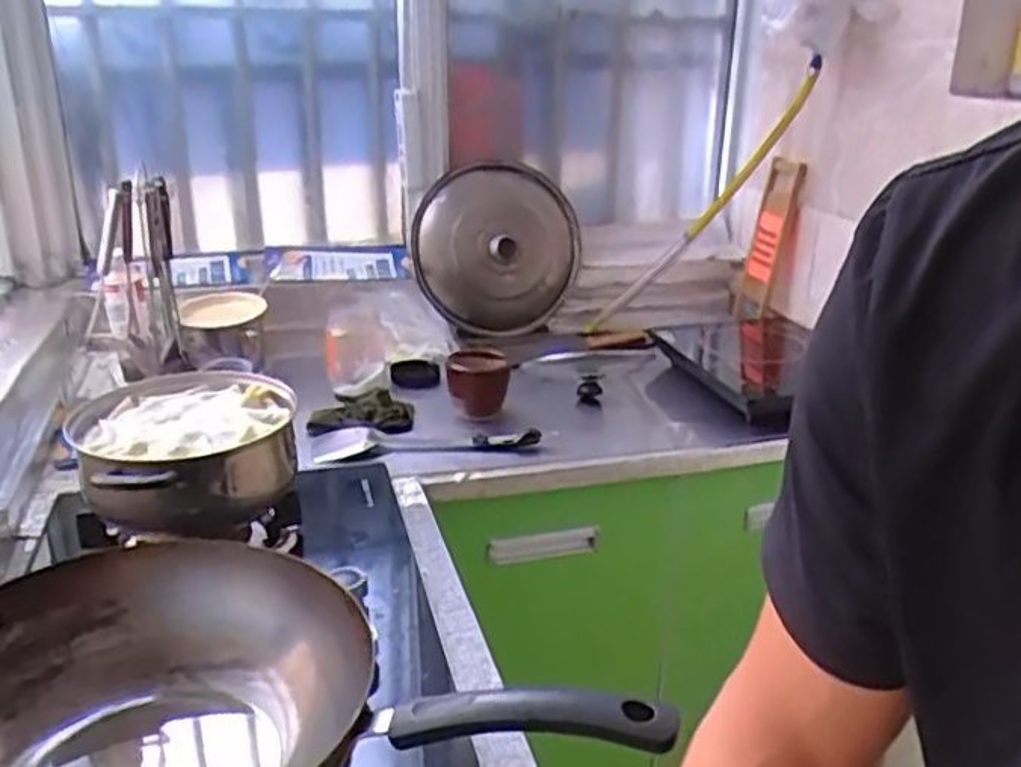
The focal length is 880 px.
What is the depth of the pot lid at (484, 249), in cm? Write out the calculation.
Edge pixels: (494, 162), (494, 337)
Physical size ≈ 33.2 cm
Size in the image = 337 − 162 = 175 px
Depth = focal length × physical size ÷ size in the image = 880 × 33.2 ÷ 175 = 166.9 cm
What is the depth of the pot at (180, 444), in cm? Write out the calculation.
Edge pixels: (63, 438), (295, 438)
Physical size ≈ 25.6 cm
Size in the image = 295 − 63 = 232 px
Depth = focal length × physical size ÷ size in the image = 880 × 25.6 ÷ 232 = 97.1 cm
